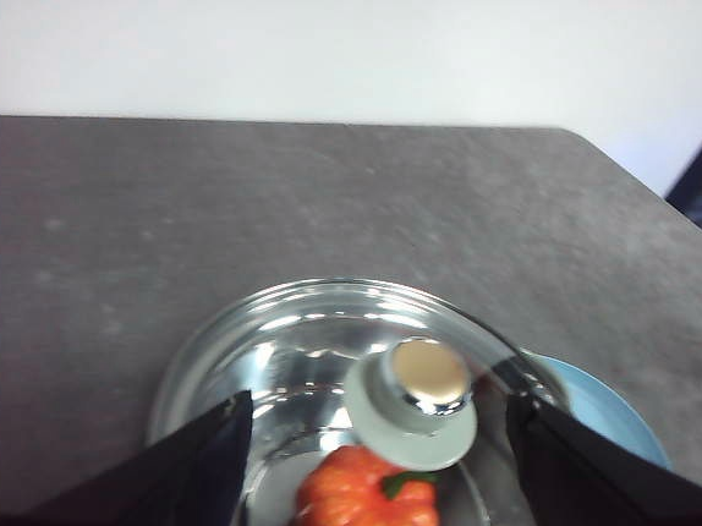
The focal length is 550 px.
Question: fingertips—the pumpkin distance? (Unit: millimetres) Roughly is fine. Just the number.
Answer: 174

